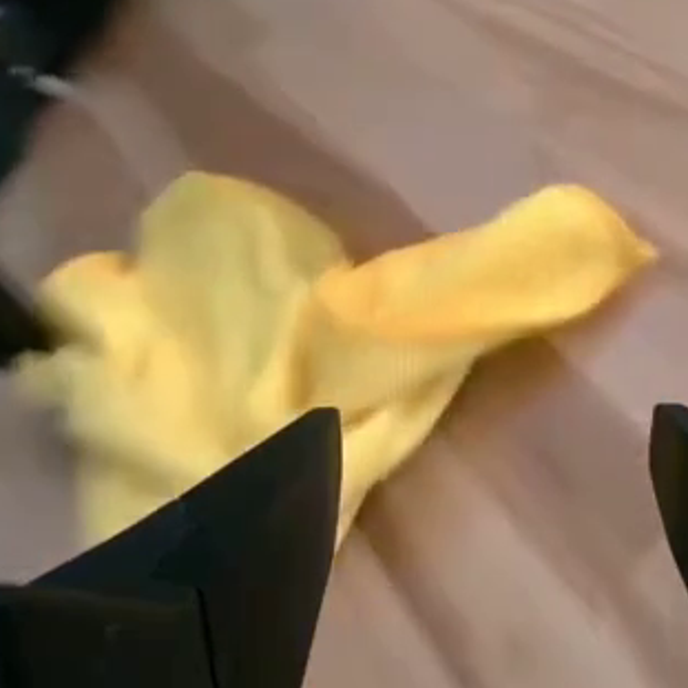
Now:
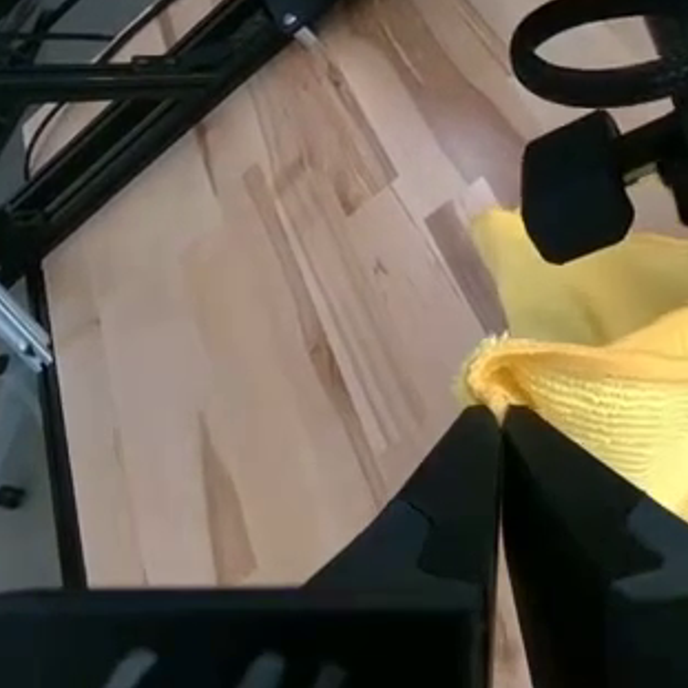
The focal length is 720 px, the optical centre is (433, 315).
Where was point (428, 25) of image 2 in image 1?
[168, 32]
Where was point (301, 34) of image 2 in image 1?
[49, 90]
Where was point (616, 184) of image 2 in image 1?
moved
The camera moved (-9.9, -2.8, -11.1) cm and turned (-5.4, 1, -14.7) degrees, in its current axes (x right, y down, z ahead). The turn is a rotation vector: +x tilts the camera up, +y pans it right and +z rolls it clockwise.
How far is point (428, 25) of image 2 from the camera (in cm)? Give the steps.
In image 1: (168, 32)
Lens distortion: small
Without the rotation = (168, 32) rotated by (5.4, -1, 14.7) degrees = (235, -115)
Disparity in x = 235 − 428 = -193 px
Pixels from centre = 235 − 433 = -198 px
Depth = (focal length × move right − pixels from centre × move ahead) ÷ disparity = (720 × (-9.9) − (-198) × (-11.1)) ÷ (-193) = (-7128 − 2197.8) ÷ (-193) = -9325.8 ÷ (-193) = 48.3 cm
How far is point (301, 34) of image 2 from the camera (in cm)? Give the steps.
In image 1: (49, 90)
Lens distortion: small
Without the rotation = (49, 90) rotated by (5.4, -1, 14.7) degrees = (99, -87)
Disparity in x = 99 − 301 = -202 px
Pixels from centre = 99 − 433 = -334 px
Depth = (focal length × move right − pixels from centre × move ahead) ÷ disparity = (720 × (-9.9) − (-334) × (-11.1)) ÷ (-202) = (-7128 − 3707.4) ÷ (-202) = -10835.4 ÷ (-202) = 53.6 cm
